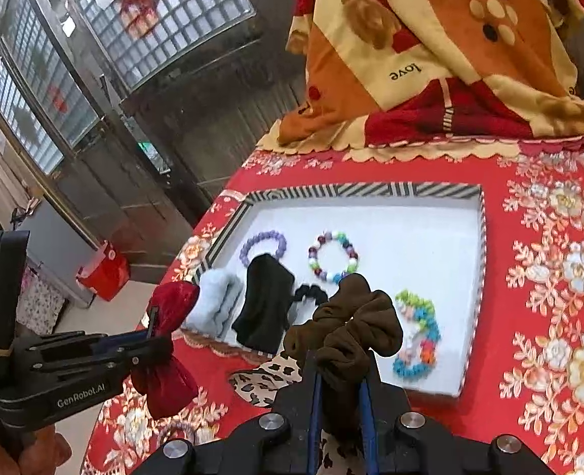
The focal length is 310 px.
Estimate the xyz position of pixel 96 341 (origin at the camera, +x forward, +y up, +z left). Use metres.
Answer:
(0.197, -0.073, 0.154)

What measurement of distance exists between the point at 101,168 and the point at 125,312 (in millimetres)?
1070

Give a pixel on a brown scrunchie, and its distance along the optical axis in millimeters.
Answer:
(356, 322), 117 millimeters

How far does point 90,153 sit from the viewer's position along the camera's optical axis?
1.363 m

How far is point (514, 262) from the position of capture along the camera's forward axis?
252 mm

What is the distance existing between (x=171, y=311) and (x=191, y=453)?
0.593ft

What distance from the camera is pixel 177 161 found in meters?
1.233

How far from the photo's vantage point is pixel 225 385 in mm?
299

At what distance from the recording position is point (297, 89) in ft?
2.612

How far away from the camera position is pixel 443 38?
0.409 meters

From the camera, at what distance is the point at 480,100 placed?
41.3cm

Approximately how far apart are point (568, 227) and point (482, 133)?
214mm

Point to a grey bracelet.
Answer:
[179,431]

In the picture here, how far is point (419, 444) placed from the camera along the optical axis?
57 mm

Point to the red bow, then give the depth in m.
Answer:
(173, 301), 0.230 m

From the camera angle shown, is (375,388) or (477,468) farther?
(375,388)

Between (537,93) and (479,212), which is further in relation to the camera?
(537,93)

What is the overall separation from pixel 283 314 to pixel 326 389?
208mm

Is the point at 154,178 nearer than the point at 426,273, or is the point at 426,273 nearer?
the point at 426,273

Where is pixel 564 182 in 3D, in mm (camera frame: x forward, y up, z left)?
(283, 86, -341)
